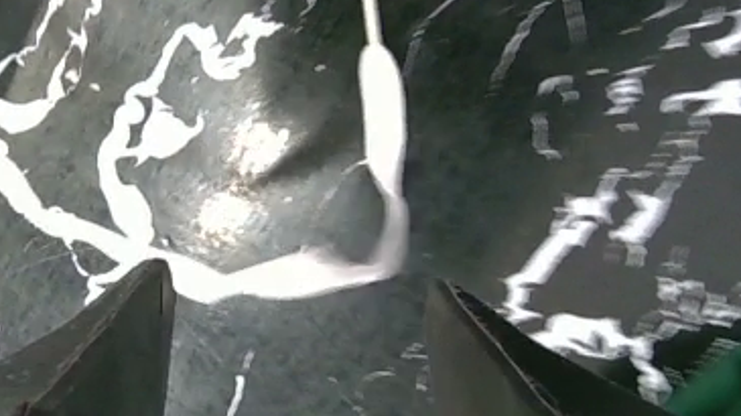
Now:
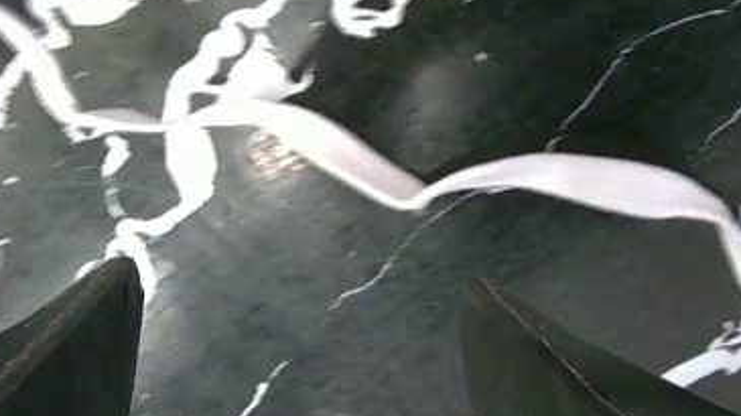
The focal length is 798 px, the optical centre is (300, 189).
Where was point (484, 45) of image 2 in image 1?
[319, 59]
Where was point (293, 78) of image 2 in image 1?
[190, 124]
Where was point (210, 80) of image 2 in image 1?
[127, 144]
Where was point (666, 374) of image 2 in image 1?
[533, 261]
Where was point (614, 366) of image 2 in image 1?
on the gripper
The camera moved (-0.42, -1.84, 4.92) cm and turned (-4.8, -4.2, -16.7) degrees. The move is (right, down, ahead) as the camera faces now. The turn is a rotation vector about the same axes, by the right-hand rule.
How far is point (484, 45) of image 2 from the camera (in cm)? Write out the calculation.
In image 1: (319, 59)
Lens distortion: small
Without the rotation = (319, 59) rotated by (4.8, 4.2, 16.7) degrees = (425, 9)
Parallax in x = 425 − 484 = -59 px
Pixels from centre = 425 − 300 = 125 px
Depth = (focal length × move right − pixels from centre × move ahead) / parallax = (798 × (-0.42) − 125 × 4.92) / (-59) = (-335.16 − 615) / (-59) = -950.16 / (-59) = 16.1 cm
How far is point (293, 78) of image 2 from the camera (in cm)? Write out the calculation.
In image 1: (190, 124)
Lens distortion: small
Without the rotation = (190, 124) rotated by (4.8, 4.2, 16.7) degrees = (280, 37)
Parallax in y = 37 − 78 = -41 px
Pixels from centre = 37 − 189 = -152 px
Depth = (focal length × move down − pixels from centre × move ahead) / parallax = (798 × (-1.84) − (-152) × 4.92) / (-41) = (-1468.32 − (-747.84)) / (-41) = -720.48 / (-41) = 17.6 cm
